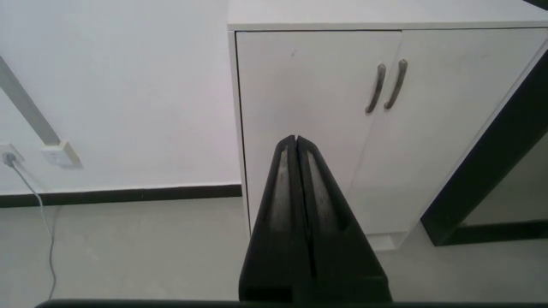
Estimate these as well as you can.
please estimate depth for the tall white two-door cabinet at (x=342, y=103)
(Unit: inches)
About 19.5 inches.

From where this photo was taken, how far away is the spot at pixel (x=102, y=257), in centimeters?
The camera is 94.3 centimeters from the spot at pixel (x=102, y=257).

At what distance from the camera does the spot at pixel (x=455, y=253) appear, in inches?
Roughly 39.5 inches.

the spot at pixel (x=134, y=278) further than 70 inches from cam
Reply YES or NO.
NO

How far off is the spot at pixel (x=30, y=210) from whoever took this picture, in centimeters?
105.0 centimeters.

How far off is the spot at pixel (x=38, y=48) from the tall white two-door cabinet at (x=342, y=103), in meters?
I get 0.716 meters.

